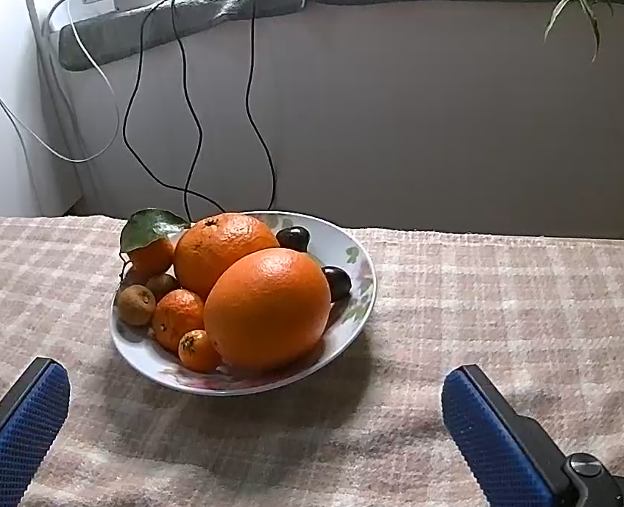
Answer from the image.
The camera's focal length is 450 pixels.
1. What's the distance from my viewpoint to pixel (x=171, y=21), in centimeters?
57.2 cm
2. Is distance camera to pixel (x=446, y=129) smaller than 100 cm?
Yes
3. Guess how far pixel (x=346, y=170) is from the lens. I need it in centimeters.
68.5 cm
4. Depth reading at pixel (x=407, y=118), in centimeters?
62.0 cm
